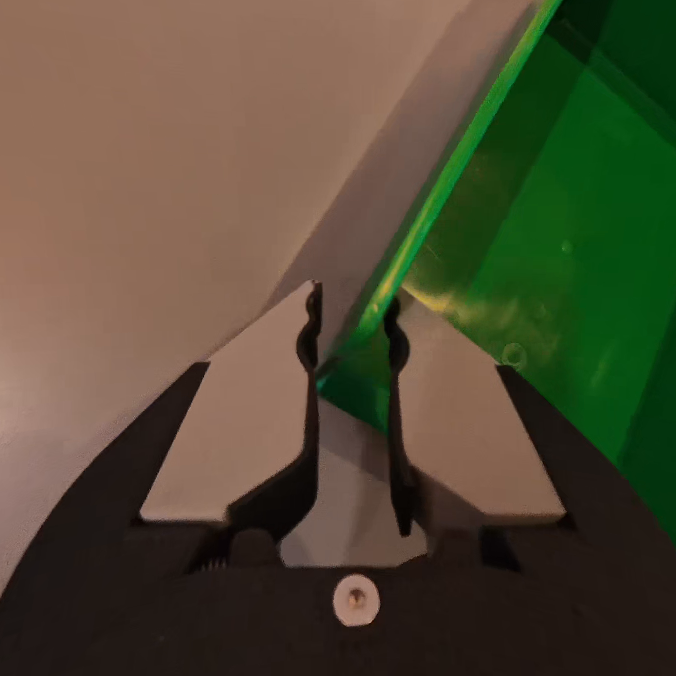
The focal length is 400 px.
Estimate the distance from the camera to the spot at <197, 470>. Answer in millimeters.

72

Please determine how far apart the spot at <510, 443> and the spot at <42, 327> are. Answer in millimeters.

183

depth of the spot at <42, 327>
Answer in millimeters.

171

